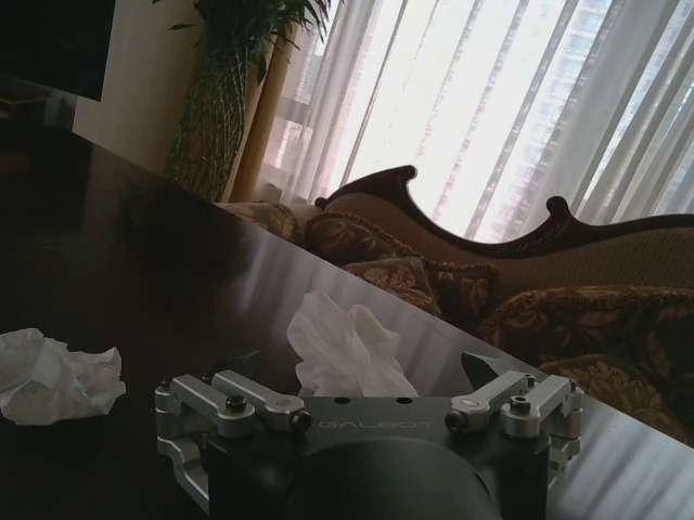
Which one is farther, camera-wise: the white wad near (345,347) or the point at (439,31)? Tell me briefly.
the point at (439,31)
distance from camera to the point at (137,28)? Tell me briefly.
226 cm, roughly.
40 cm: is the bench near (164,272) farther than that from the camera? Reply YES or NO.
NO
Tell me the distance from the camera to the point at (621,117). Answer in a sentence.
It's about 184 cm away.
